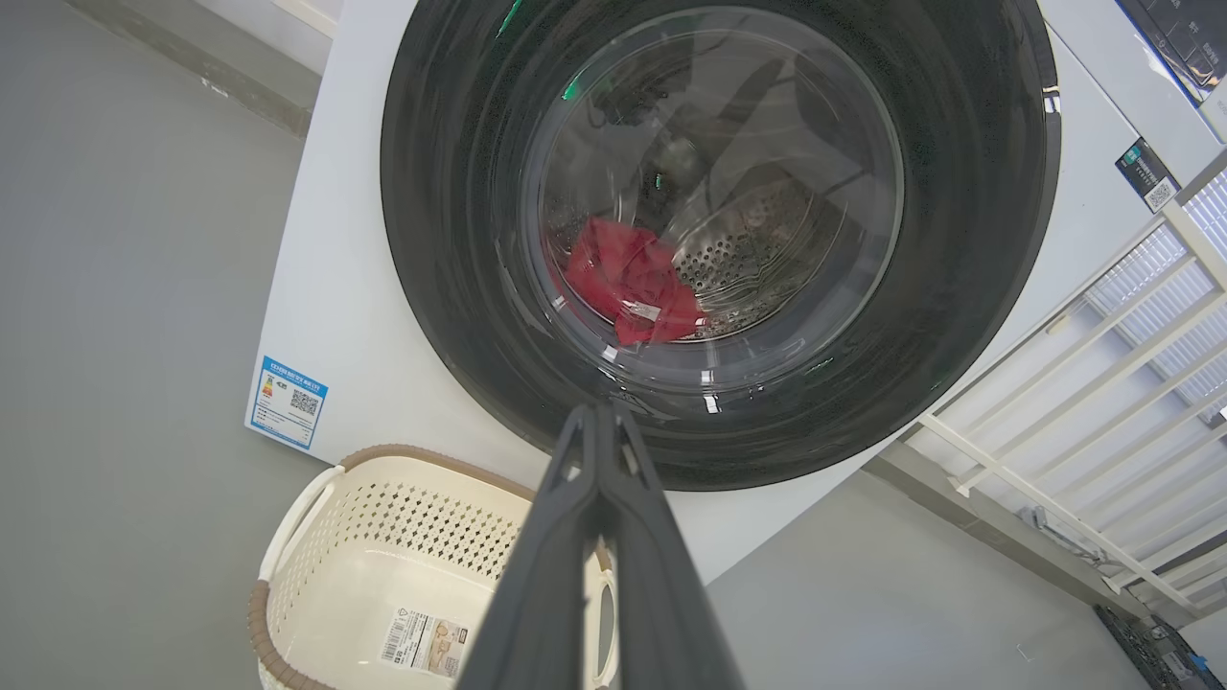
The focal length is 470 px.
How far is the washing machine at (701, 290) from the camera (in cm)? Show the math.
Real size ≈ 68.1 cm
Endpoints: (271, 290), (1078, 290)
Size in pixels = 1078 − 271 = 807 px
Depth = focal length × real size ÷ size in pixels = 470 × 68.1 ÷ 807 = 39.7 cm
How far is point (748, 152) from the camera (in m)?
0.385
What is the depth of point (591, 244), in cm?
48.3
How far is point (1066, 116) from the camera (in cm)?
30.3
